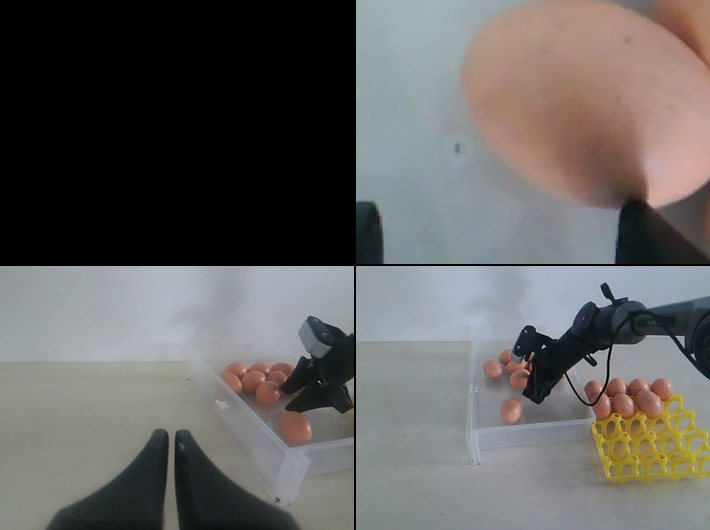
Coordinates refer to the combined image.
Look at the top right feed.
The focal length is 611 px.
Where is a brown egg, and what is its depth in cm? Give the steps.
Location: (592, 101)
Endpoints: (551, 192), (640, 15)
Size in pixels = sqrt((640 - 551)^2 + (192 - 15)^2) = 198 px
Physical size ≈ 4.1 cm
Depth = focal length * physical size / size in pixels = 611 * 4.1 / 198 = 12.7 cm
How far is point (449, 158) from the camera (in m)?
0.152
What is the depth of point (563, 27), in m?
0.123
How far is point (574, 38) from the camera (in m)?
0.121
